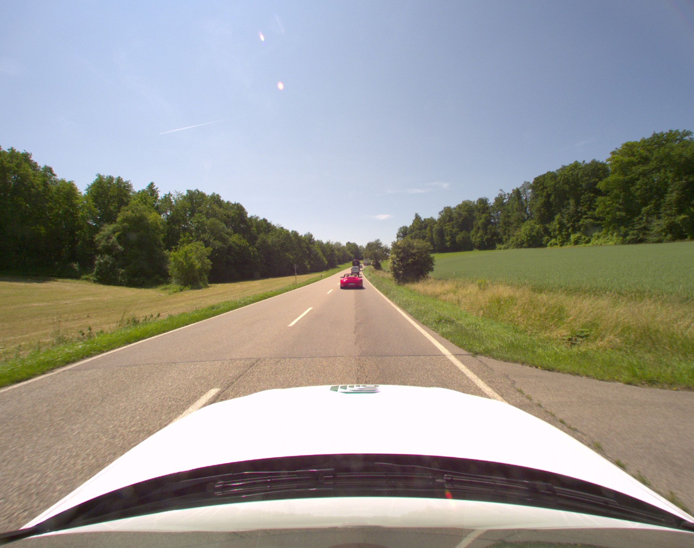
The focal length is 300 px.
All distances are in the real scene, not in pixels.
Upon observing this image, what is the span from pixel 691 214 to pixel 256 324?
102688 millimetres

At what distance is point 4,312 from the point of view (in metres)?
20.1

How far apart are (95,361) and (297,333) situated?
4.06 meters

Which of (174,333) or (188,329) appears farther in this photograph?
(188,329)

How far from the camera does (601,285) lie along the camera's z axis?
16524 mm

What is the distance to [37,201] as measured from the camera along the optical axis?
49650mm

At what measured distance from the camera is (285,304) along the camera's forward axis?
15.0 meters

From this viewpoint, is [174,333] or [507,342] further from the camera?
[174,333]

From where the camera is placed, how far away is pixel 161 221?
63.0 m

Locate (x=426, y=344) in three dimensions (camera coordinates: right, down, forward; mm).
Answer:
(1626, 1419, 6151)

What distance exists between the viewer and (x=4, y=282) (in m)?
40.6

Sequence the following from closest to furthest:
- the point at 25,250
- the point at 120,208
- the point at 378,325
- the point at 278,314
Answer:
the point at 378,325 < the point at 278,314 < the point at 25,250 < the point at 120,208

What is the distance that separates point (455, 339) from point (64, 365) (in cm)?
772

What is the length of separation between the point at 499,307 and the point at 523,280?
540 inches

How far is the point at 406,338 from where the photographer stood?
22.3 feet

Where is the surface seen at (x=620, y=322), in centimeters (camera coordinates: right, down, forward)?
(629, 111, 688)

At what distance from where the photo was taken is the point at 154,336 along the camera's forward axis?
8.34 m

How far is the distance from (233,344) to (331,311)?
4.98 metres

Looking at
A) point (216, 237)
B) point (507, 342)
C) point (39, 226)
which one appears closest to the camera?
point (507, 342)

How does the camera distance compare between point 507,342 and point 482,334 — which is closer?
point 507,342

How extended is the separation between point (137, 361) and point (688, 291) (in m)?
19.9

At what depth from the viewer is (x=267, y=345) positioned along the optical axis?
254 inches

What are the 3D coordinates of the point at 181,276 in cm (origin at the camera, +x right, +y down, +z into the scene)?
(-2489, 34, 4585)
